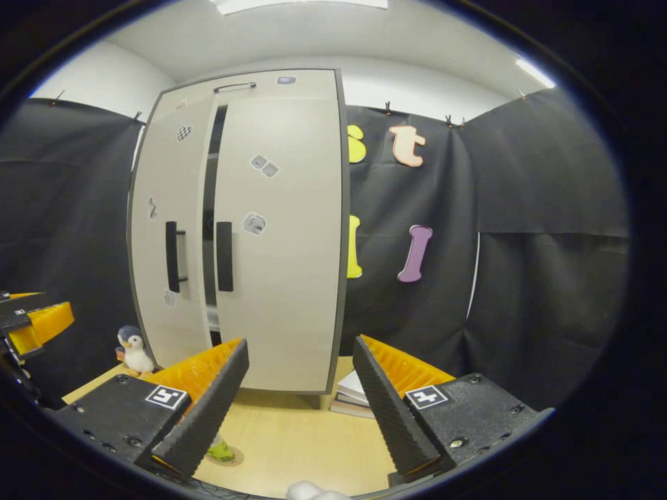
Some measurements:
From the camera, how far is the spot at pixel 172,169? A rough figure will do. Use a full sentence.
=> The range from the camera to the spot at pixel 172,169 is 34cm.
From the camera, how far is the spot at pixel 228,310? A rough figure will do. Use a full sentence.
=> The range from the camera to the spot at pixel 228,310 is 40cm.
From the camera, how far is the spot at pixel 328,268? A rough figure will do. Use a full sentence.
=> The range from the camera to the spot at pixel 328,268 is 42cm.
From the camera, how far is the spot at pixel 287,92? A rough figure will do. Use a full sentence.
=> The range from the camera to the spot at pixel 287,92 is 39cm.
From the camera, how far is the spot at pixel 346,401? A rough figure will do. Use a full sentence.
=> The range from the camera to the spot at pixel 346,401 is 53cm.
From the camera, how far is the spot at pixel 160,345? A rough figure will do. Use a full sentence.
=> The range from the camera to the spot at pixel 160,345 is 39cm.
